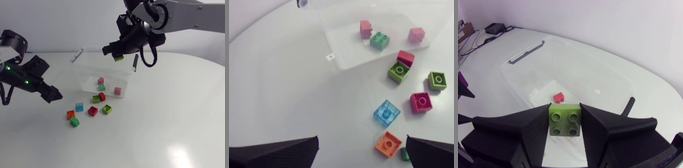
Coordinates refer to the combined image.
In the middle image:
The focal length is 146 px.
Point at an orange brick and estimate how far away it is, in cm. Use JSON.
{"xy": [388, 143], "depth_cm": 22.0}
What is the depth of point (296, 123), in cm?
24.7
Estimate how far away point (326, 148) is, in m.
0.232
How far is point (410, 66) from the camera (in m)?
0.265
